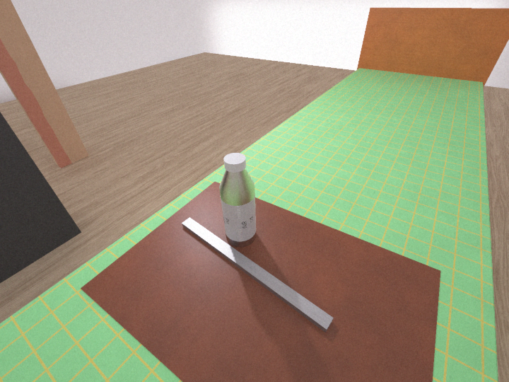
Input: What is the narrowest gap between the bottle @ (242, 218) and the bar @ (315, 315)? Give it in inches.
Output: 0.3 inches
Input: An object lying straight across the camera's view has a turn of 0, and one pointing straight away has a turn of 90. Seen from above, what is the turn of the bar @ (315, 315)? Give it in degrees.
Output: 40°
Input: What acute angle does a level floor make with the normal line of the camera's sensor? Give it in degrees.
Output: 39°
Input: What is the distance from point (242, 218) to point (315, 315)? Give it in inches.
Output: 6.4 inches
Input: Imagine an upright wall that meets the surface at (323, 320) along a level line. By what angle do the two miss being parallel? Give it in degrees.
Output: 89°
